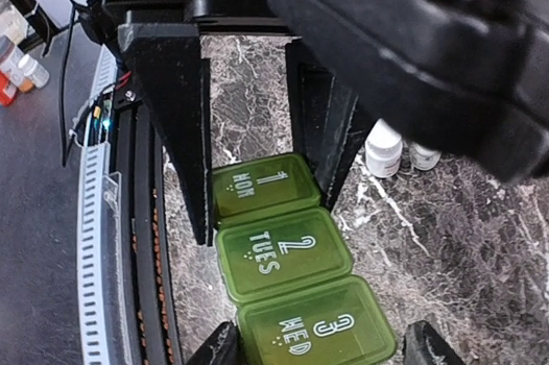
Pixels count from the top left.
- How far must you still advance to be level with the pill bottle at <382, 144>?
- 20 centimetres.
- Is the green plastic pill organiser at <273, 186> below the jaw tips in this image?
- No.
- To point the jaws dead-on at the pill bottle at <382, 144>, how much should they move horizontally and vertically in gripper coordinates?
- 5 centimetres right; 3 centimetres down.
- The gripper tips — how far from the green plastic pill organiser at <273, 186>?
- 6 centimetres.
